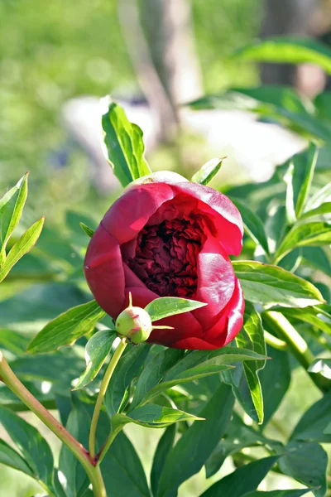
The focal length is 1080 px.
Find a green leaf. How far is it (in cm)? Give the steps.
Pixel: (192, 369)
Edges: (139, 388), (261, 355)
Size in pixels = √((261 - 139)² + (388 - 355)²) = 126 px
Physical size ≈ 6.9 cm
Depth = focal length × physical size / size in pixels = 1080 × 6.9 / 126 = 59.1 cm
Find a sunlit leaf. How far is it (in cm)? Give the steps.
Pixel: (275, 286)
Edges: (235, 272), (322, 301)
Size in pixels = √((322 - 235)² + (301 - 272)²) = 92 px
Physical size ≈ 5.3 cm
Depth = focal length × physical size / size in pixels = 1080 × 5.3 / 92 = 62.2 cm
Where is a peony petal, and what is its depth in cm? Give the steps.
Pixel: (105, 272)
Edges: (98, 226), (113, 317)
Size in pixels = √((113 - 98)² + (317 - 226)²) = 92 px
Physical size ≈ 4.9 cm
Depth = focal length × physical size / size in pixels = 1080 × 4.9 / 92 = 57.5 cm
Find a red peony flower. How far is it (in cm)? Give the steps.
Pixel: (170, 258)
Edges: (126, 189), (227, 343)
Size in pixels = √((227 - 126)² + (343 - 189)²) = 184 px
Physical size ≈ 10.0 cm
Depth = focal length × physical size / size in pixels = 1080 × 10.0 / 184 = 58.7 cm
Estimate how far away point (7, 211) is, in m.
0.587
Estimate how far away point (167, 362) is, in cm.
61.6
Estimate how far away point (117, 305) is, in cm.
57.6
